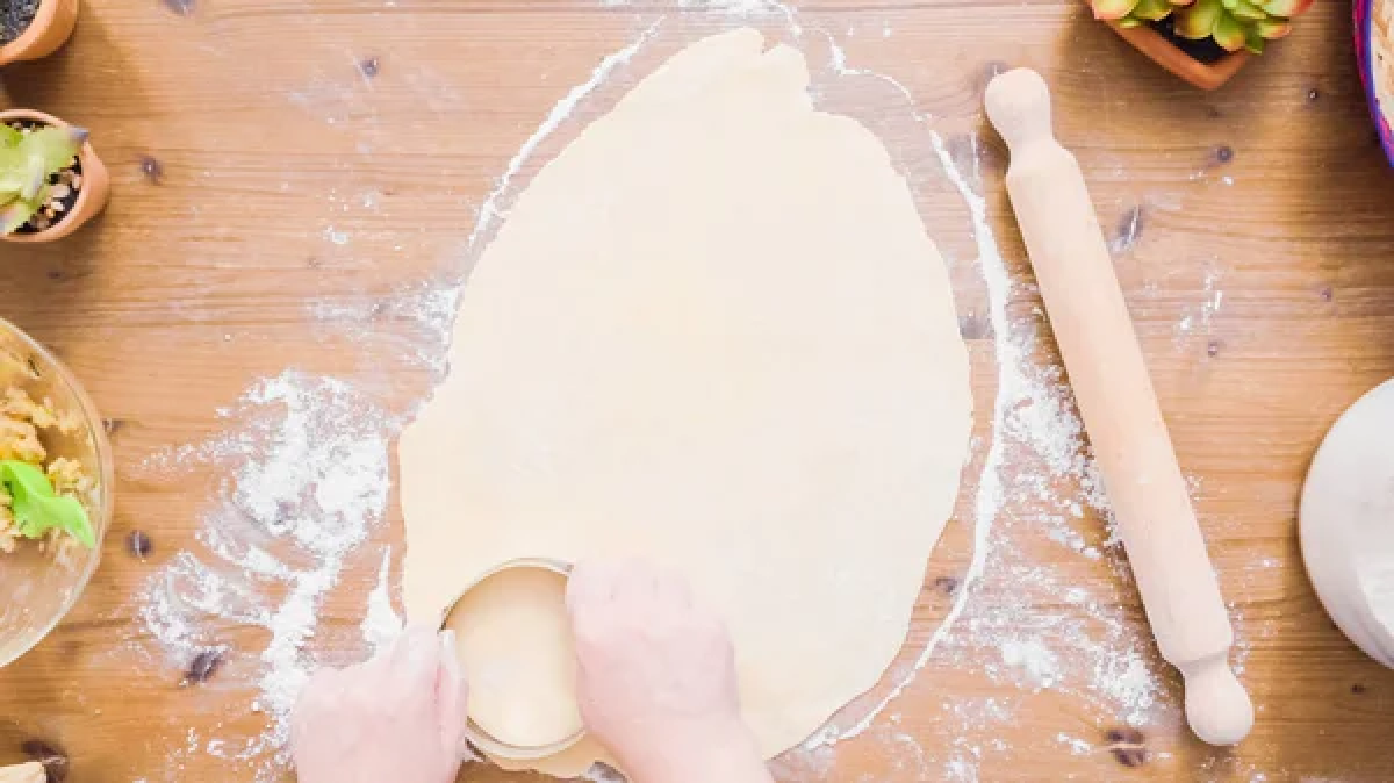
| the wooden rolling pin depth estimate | 106 centimetres |
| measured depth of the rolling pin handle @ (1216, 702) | 107 centimetres |
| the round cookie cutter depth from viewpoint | 109 centimetres |
